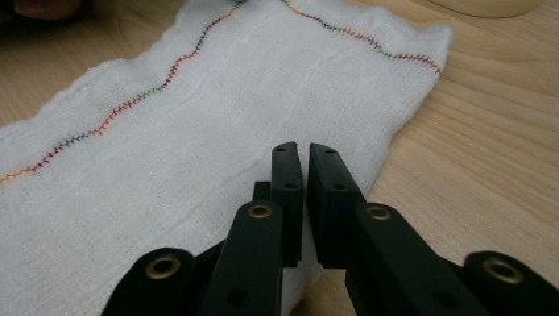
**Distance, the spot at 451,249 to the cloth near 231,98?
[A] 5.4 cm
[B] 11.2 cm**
B

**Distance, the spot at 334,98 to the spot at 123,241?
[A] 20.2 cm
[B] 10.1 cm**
B

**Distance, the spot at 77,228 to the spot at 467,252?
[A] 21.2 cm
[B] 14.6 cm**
B

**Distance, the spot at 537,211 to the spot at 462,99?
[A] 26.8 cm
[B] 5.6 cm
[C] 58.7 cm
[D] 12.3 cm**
B

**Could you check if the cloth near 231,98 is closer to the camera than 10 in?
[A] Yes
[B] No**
A

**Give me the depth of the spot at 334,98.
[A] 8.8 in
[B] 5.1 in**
B

